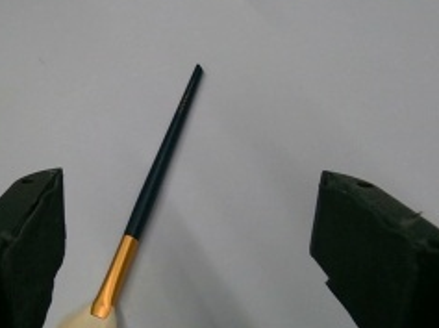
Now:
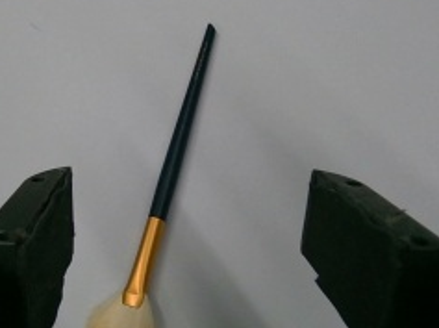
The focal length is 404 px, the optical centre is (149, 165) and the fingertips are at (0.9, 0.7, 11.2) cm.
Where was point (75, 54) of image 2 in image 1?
[74, 84]
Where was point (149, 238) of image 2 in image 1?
[121, 255]
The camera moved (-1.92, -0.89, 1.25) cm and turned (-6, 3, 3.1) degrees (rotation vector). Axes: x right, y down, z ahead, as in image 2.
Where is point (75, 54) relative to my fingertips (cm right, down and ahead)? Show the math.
Match in image 1: (74, 84)
Lens distortion: small
With the camera's turn undone = (74, 84) rotated by (6, -3, -3.1) degrees = (44, 43)
Disparity in x = 44 - 75 = -31 px
Pixels from centre = 44 - 149 = -105 px
Depth = (focal length * move right - pixels from centre * move ahead) / disparity = (404 * (-1.92) - (-105) * 1.25) / (-31) = (-775.68 - (-131.25)) / (-31) = -644.43 / (-31) = 20.8 cm
Right of the camera = (x - centre x) * depth / focal length = (75 - 149) * 20.8 / 404 = -3.8 cm
Down from the camera = (y - centre y) * depth / focal length = (54 - 165) * 20.8 / 404 = -5.7 cm
From the fingertips = (right, down, depth) - fingertips = (-3.8, -5.7, 20.8) - (0.9, 0.7, 11.2) = (-4.7, -6.4, 9.6) cm
Between the fingers? no
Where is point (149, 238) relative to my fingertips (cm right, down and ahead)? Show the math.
Match in image 1: (121, 255)
Lens distortion: small
With the camera's turn undone = (121, 255) rotated by (6, -3, -3.1) degrees = (104, 214)
Disparity in x = 104 - 149 = -45 px
Pixels from centre = 104 - 149 = -45 px
Depth = (focal length * move right - pixels from centre * move ahead) / disparity = (404 * (-1.92) - (-45) * 1.25) / (-45) = (-775.68 - (-56.25)) / (-45) = -719.43 / (-45) = 16.0 cm
Right of the camera = (x - centre x) * depth / focal length = (149 - 149) * 16.0 / 404 = 0.0 cm
Down from the camera = (y - centre y) * depth / focal length = (238 - 165) * 16.0 / 404 = 2.9 cm
From the fingertips = (right, down, depth) - fingertips = (0.0, 2.9, 16.0) - (0.9, 0.7, 11.2) = (-0.9, 2.2, 4.8) cm
Between the fingers? no
